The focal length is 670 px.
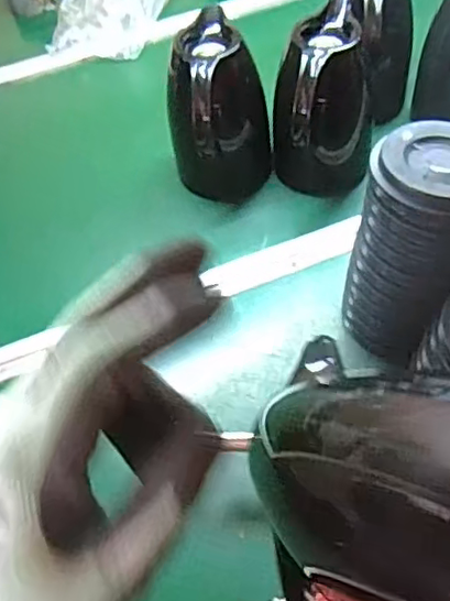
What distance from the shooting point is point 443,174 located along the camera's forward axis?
1.880 ft

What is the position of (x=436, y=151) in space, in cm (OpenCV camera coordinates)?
(19.1, -13.5, 59.8)

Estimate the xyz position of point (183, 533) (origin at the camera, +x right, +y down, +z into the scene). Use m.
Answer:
(-0.043, 0.240, 0.698)

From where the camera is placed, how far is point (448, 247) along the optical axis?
605mm

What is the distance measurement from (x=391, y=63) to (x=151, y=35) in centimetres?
41.4

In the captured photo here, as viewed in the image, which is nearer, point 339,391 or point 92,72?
point 339,391

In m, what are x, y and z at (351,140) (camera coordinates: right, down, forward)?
(0.158, -0.200, 0.826)

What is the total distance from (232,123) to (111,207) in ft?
1.397

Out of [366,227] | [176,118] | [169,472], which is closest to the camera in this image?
[169,472]

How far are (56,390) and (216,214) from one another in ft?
2.269

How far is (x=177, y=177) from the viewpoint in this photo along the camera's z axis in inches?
36.28

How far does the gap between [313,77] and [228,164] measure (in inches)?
6.70

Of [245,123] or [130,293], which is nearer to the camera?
[130,293]

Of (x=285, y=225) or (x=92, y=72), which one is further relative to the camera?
(x=92, y=72)

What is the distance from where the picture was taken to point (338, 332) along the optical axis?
2.477 ft

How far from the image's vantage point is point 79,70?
1.095 metres

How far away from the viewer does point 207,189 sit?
2.884 ft

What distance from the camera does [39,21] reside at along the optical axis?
4.109 ft

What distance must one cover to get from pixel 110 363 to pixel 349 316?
549 mm

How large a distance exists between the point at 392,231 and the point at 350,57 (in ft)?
0.862

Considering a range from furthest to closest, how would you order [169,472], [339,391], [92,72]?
[92,72] → [339,391] → [169,472]

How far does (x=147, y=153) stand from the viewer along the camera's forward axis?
45.46 inches

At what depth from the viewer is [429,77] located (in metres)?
0.873
